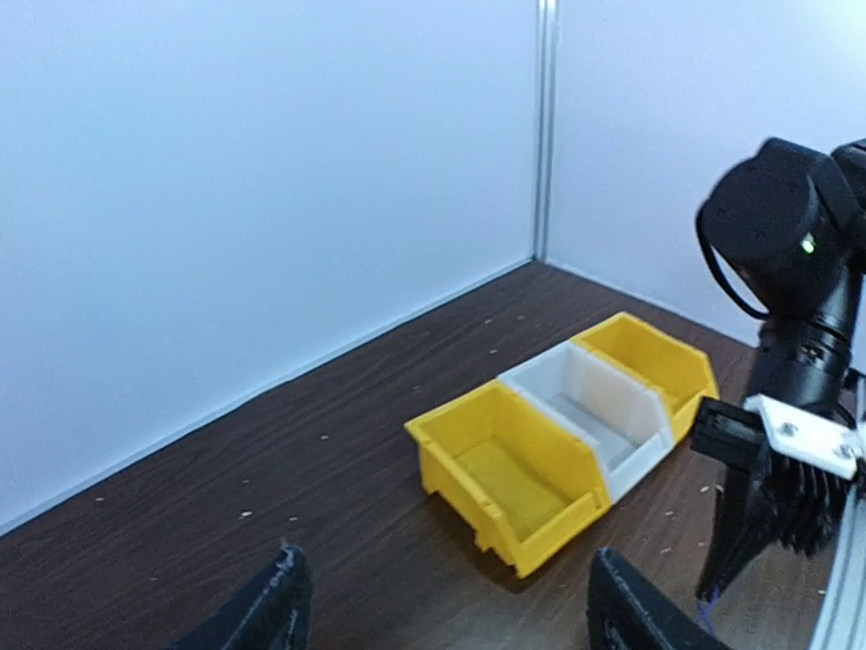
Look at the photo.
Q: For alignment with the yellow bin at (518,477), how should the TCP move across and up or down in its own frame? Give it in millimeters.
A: right by 77 mm, down by 246 mm
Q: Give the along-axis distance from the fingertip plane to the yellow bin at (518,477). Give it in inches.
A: approx. 12.1 in
